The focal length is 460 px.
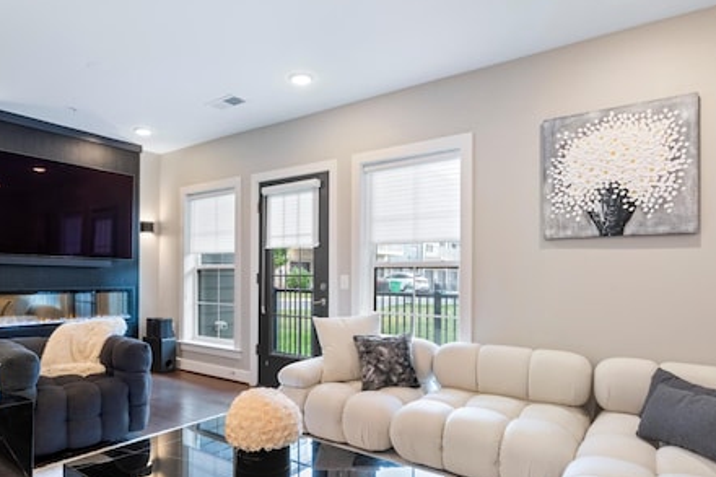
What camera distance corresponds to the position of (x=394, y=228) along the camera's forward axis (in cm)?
413

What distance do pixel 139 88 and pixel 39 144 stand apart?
5.44ft

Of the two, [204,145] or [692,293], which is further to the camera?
[204,145]

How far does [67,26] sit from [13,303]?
295 centimetres

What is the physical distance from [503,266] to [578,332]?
0.68 m

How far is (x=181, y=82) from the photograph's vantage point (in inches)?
154

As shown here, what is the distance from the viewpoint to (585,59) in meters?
3.39

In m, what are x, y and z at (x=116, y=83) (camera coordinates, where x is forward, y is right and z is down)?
(3.90, -2.08, -1.31)

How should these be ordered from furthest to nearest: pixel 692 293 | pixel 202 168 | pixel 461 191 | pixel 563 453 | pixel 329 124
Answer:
pixel 202 168 → pixel 329 124 → pixel 461 191 → pixel 692 293 → pixel 563 453

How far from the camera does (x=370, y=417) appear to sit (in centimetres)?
292

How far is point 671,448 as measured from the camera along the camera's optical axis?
2.19 metres

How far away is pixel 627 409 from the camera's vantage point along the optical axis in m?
2.74

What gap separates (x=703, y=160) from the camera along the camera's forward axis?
9.74 ft

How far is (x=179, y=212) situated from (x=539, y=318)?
14.4ft

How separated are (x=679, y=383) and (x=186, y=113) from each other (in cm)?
448

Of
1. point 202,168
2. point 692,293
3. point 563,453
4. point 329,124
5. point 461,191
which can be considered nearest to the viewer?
point 563,453

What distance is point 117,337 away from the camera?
3.36 meters

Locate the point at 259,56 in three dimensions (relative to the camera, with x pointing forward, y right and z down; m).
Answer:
(3.48, -0.74, -1.34)

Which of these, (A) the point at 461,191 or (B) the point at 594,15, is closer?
(B) the point at 594,15

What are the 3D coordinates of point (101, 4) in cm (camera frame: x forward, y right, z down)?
(278, -155, -140)

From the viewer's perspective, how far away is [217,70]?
3.70 metres

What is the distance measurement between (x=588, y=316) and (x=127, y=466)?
2966 millimetres

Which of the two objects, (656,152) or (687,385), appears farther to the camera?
(656,152)
